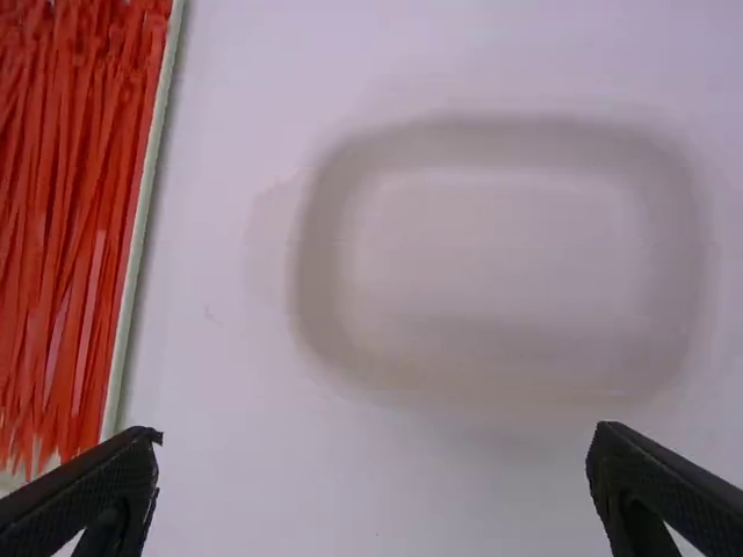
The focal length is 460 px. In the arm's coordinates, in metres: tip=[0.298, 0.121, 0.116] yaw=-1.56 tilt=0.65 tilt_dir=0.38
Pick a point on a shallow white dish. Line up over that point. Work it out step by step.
Shallow white dish: pixel (499, 267)
Where the gripper would land: (453, 390)
Error right in the picture ≈ 0.027 m
Error up in the picture ≈ 0.064 m
Picture right, in the arm's axes = (cos(yaw), sin(yaw)) = (cos(-1.56), sin(-1.56)) = (0.011, -1.000)
Picture up, in the arm's axes = (-sin(yaw), cos(yaw)) = (1.000, 0.011)
Move = error right × picture right + error up × picture up = 0.027 × (0.011, -1.000) + 0.064 × (1.000, 0.011) = (0.064, -0.026) m
New position = tip + move = (0.298, 0.121) + (0.064, -0.026) = (0.362, 0.095) m
Length of the move = √(0.064² + (-0.026)²) = 0.069 m
Lined up to begin with (within 0.02 m)? 0.069 ≥ 0.02, so no
